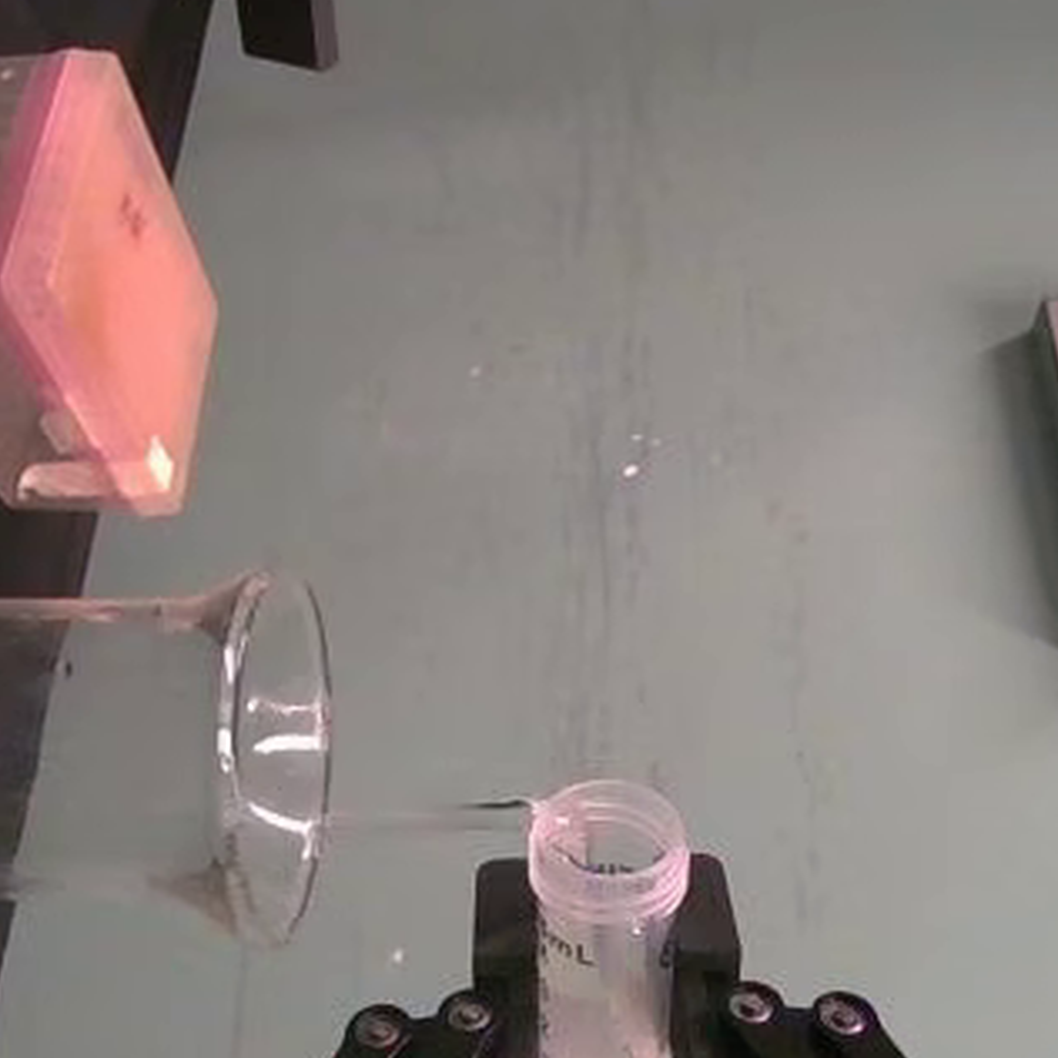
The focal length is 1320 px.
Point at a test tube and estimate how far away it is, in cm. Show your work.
Pixel: (607, 838)
Edge pixels: (540, 972), (667, 972)
Apparent size = 667 - 540 = 127 px
Actual size: about 1.4 cm
Distance from the camera = focal length * actual size / apparent size = 1320 * 1.4 / 127 = 14.6 cm
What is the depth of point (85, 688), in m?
0.142
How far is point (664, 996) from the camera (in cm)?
15.0
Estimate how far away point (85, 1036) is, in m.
0.724
